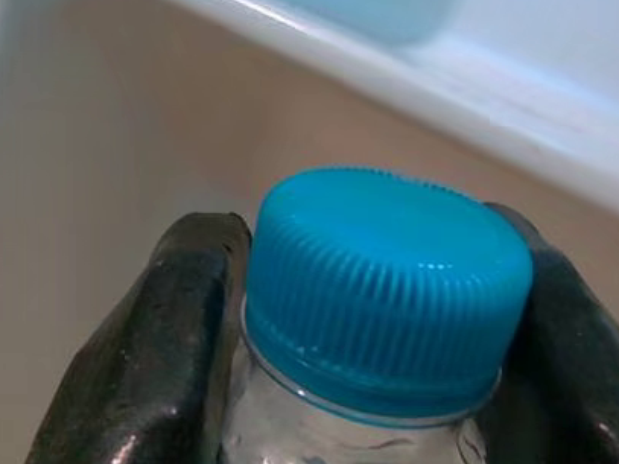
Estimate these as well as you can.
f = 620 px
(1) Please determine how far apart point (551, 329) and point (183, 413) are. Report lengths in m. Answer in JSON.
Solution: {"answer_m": 0.039}
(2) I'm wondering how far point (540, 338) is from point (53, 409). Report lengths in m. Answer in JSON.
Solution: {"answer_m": 0.050}
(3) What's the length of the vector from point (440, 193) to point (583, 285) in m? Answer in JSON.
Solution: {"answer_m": 0.020}
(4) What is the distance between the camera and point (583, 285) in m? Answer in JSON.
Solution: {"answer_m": 0.073}
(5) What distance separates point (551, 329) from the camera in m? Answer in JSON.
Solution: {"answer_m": 0.066}
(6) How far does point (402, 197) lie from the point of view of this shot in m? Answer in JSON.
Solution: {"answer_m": 0.074}
